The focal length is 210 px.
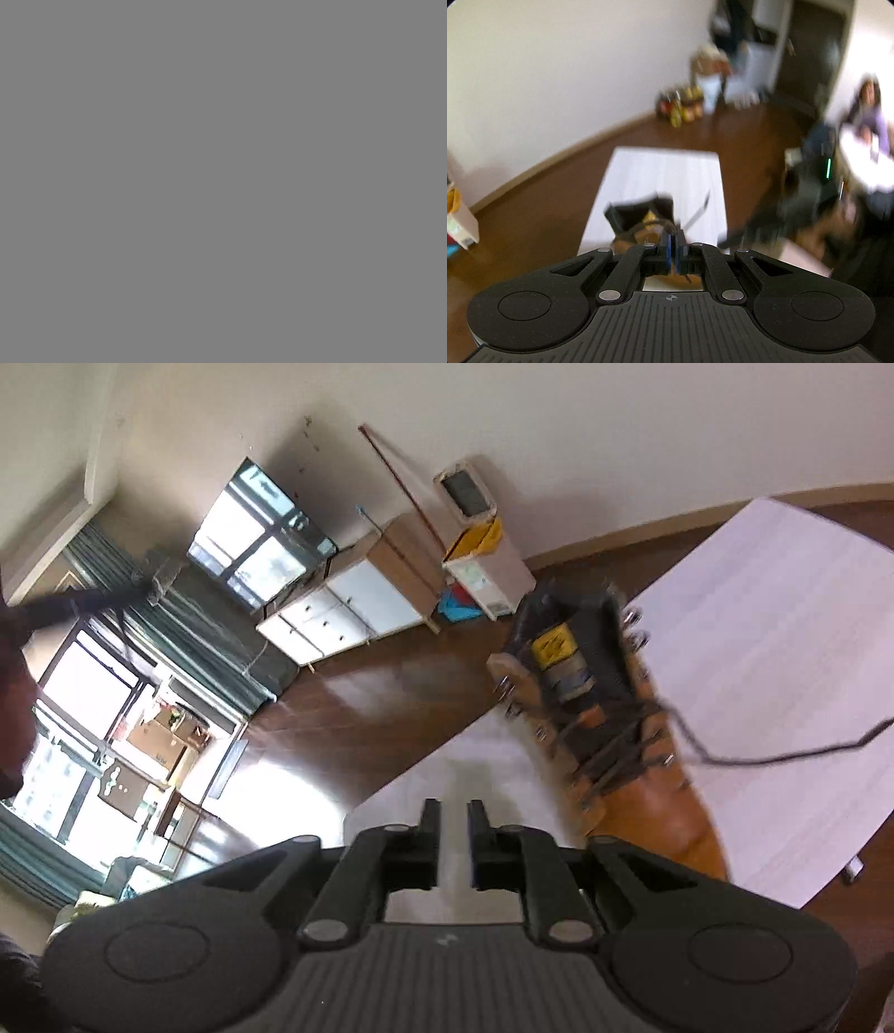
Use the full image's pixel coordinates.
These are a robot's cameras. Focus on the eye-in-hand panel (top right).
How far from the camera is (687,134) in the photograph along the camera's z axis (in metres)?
2.157

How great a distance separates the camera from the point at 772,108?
9.673ft

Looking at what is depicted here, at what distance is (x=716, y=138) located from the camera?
2144 millimetres

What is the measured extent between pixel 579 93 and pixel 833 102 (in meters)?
2.592

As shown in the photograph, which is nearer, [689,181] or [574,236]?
[689,181]

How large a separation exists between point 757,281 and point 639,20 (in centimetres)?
210.2

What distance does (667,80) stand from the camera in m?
2.206

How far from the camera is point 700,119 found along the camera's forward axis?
2.419m

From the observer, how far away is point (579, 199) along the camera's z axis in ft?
4.829

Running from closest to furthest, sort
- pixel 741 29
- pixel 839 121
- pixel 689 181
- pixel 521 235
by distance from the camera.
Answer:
pixel 689 181
pixel 521 235
pixel 839 121
pixel 741 29

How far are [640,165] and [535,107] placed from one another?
1237 mm

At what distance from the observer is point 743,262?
0.082 m

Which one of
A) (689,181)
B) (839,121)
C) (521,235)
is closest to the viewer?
(689,181)

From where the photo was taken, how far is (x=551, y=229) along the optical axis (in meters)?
1.266

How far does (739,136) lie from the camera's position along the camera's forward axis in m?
2.219

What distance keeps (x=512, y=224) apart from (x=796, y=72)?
14.726 feet

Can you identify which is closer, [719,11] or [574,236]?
[574,236]

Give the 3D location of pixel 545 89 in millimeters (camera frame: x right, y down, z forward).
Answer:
(-980, -736, 1280)

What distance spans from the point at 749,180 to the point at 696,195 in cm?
122.6

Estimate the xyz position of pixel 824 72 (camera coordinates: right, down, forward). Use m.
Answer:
(2.583, -1.916, 2.468)

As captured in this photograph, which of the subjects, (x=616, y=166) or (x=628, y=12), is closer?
(x=616, y=166)

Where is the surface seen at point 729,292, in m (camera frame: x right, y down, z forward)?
(0.019, 0.036, 0.062)

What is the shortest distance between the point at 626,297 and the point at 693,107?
96.11 inches
